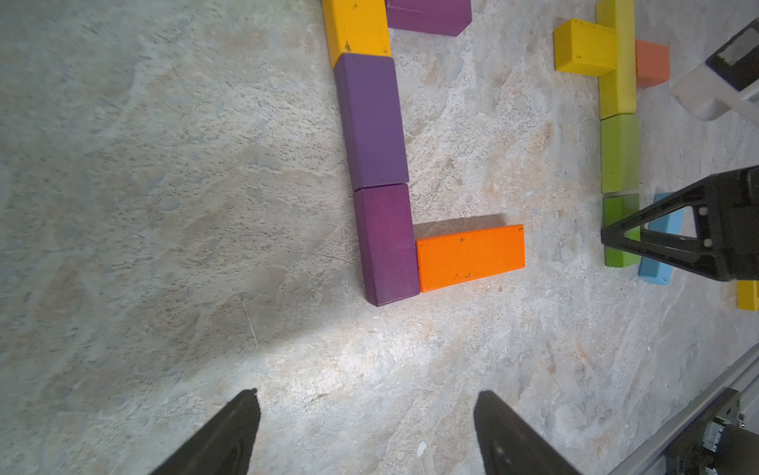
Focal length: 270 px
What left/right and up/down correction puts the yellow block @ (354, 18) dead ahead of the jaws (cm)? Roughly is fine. left by 1 / up by 12
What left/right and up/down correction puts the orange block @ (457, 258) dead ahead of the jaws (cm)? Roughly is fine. right by 5 / up by 1
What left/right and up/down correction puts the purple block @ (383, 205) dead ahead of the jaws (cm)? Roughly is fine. right by 1 / up by 5
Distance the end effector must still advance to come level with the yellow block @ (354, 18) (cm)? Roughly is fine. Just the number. 10
